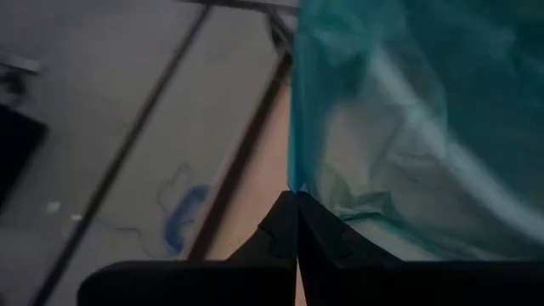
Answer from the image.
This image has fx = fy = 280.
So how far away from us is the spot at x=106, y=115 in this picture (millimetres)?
1493 millimetres
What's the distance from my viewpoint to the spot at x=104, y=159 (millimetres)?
1392 millimetres
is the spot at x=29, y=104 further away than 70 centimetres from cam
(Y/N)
Y
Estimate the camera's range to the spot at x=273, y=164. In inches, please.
15.1 inches
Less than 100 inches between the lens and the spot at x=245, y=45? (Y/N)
Y
